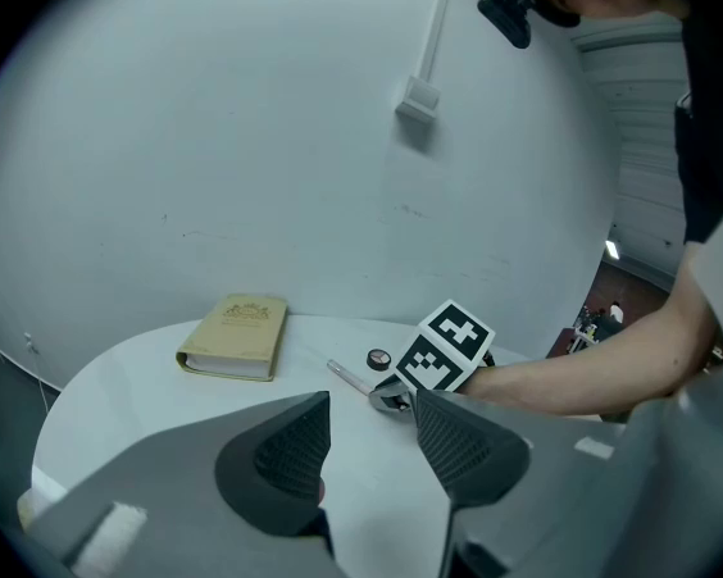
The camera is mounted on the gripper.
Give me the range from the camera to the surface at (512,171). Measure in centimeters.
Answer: 48.1
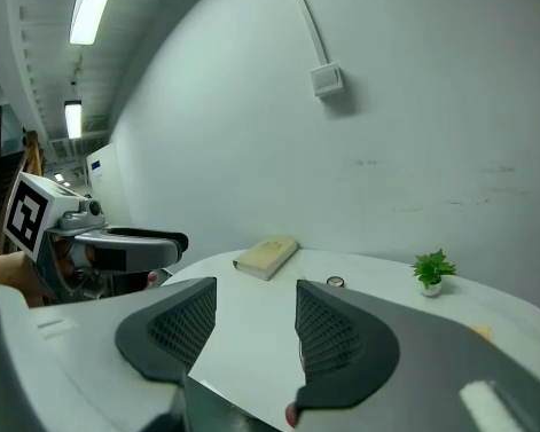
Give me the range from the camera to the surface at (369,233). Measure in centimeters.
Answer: 54.2
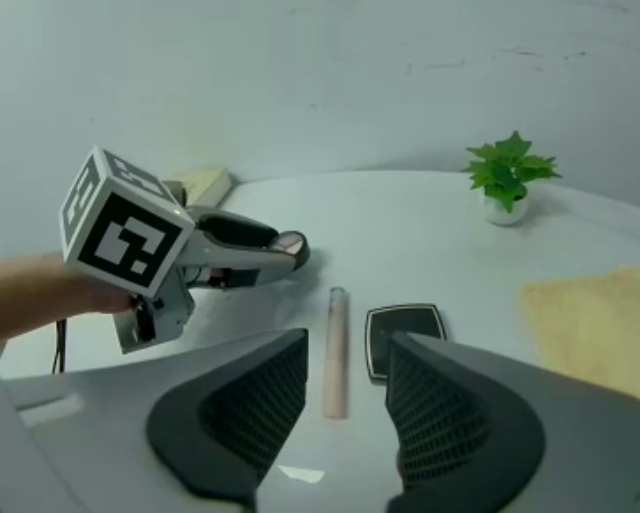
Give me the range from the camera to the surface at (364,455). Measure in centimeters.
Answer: 18.2
